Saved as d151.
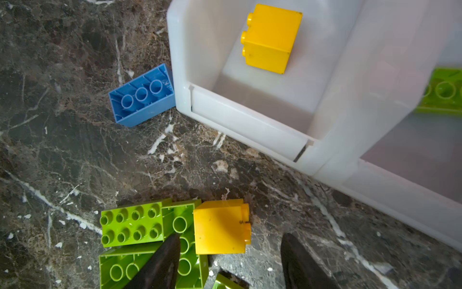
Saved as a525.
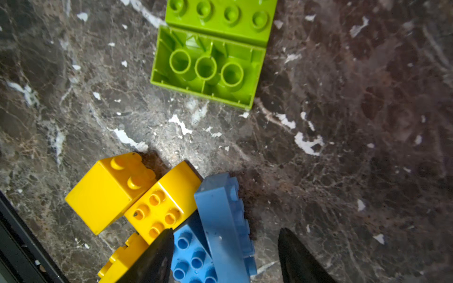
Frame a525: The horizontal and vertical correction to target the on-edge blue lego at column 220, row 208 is 0.0 inches left and 0.5 inches up.
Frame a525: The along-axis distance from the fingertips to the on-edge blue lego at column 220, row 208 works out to 0.3 inches.
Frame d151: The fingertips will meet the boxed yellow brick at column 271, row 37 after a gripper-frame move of 1.4 inches right, 4.1 inches up and 3.5 inches forward.
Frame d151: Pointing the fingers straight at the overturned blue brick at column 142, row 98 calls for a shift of 3.3 inches left and 2.3 inches up.
